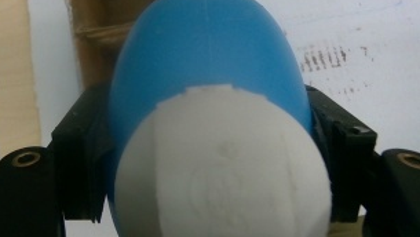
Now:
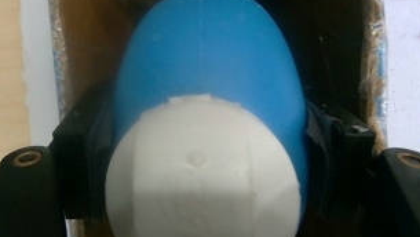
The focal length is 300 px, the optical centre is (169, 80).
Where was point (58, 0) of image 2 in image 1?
[77, 54]
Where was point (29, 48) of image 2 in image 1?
[37, 72]
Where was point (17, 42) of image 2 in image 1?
[28, 68]
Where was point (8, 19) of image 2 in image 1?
[22, 55]
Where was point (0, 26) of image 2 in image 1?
[16, 59]
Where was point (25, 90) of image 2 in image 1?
[34, 98]
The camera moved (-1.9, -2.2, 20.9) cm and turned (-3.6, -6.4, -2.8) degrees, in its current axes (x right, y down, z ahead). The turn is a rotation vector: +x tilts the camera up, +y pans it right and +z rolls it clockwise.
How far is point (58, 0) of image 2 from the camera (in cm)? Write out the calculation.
Match in image 1: (77, 54)
Lens distortion: small
Corrected for the turn = (77, 54) rotated by (3.6, 6.4, 2.8) degrees = (114, 32)
Shift in x = 114 − 58 = 56 px
Pixels from centre = 114 − 169 = -55 px
Depth = (focal length × move right − pixels from centre × move ahead) ÷ shift = (300 × (-1.9) − (-55) × 20.9) ÷ 56 = (-570 − (-1149.5)) ÷ 56 = 579.5 ÷ 56 = 10.3 cm
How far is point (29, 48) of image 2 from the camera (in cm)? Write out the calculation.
Match in image 1: (37, 72)
Lens distortion: small
Corrected for the turn = (37, 72) rotated by (3.6, 6.4, 2.8) degrees = (76, 48)
Shift in x = 76 − 29 = 47 px
Pixels from centre = 76 − 169 = -93 px
Depth = (focal length × move right − pixels from centre × move ahead) ÷ shift = (300 × (-1.9) − (-93) × 20.9) ÷ 47 = (-570 − (-1943.7)) ÷ 47 = 1373.7 ÷ 47 = 29.2 cm
